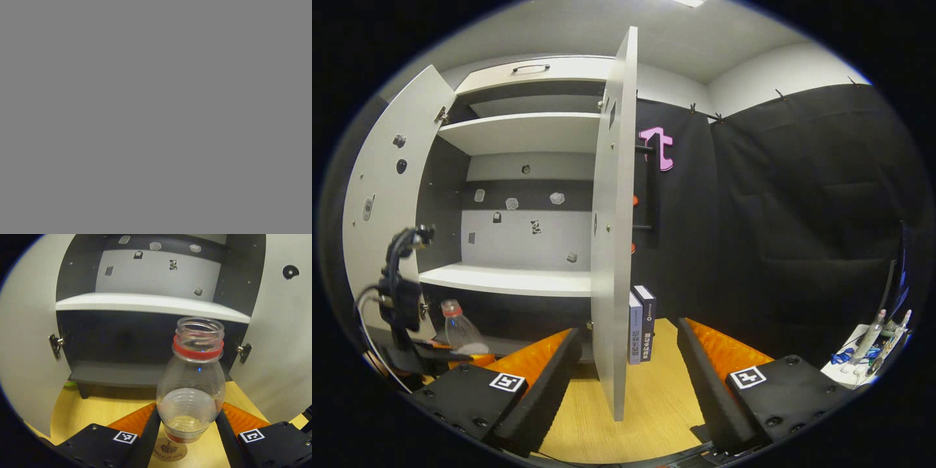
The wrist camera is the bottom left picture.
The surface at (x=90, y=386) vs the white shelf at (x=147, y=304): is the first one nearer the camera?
nope
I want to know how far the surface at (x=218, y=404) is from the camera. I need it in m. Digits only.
0.095
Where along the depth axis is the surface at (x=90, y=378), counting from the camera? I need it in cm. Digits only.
31.3
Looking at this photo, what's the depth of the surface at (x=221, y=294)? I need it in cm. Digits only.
41.9
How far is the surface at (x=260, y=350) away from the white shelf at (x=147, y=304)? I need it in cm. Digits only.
27.6
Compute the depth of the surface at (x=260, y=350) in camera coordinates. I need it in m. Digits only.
0.227
